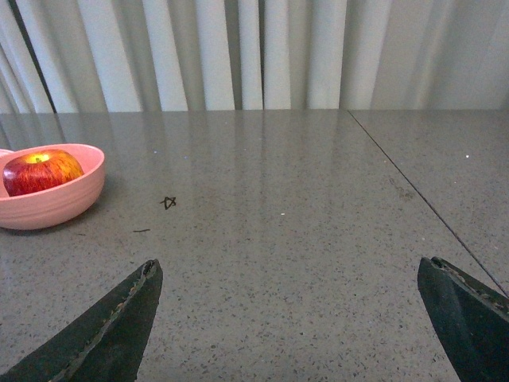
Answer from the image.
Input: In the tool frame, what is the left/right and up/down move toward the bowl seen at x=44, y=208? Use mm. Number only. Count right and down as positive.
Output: -208, 91
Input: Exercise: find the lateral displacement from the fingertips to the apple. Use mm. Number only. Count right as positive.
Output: -243
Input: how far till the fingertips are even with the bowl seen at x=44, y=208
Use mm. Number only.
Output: 175
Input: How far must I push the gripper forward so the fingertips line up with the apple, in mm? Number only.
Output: 219
